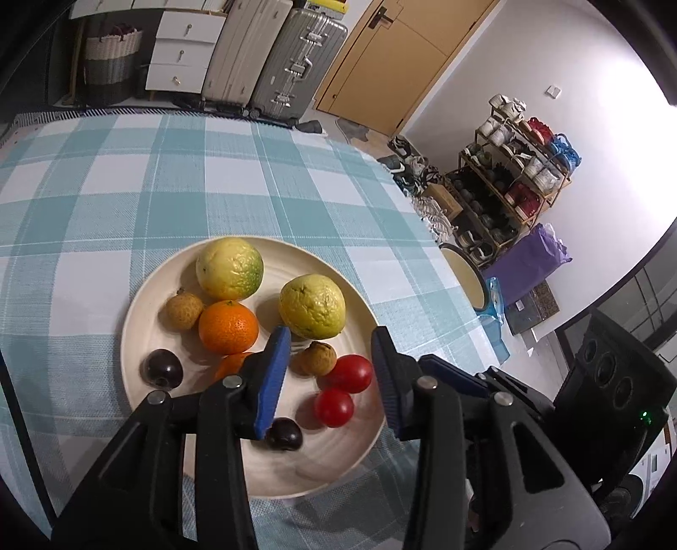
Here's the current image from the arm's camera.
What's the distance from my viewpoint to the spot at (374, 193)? Approx. 417 mm
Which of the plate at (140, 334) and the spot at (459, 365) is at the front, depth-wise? The plate at (140, 334)
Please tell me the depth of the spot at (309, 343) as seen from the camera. Approx. 205 mm
